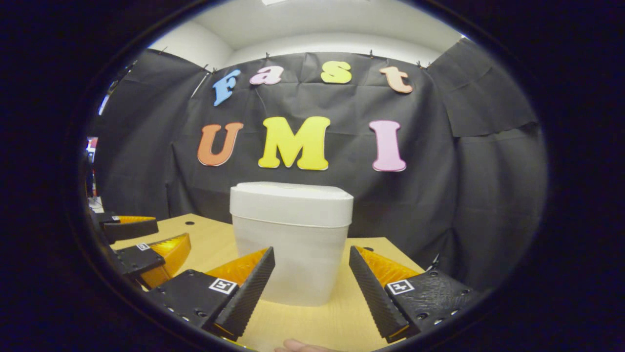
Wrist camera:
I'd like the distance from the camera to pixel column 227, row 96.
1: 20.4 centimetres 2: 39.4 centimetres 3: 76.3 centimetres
3
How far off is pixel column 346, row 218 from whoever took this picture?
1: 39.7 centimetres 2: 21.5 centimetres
2
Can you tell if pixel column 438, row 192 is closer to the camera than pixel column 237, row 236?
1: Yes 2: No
2
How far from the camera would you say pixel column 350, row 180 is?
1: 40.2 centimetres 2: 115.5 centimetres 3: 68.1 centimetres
3
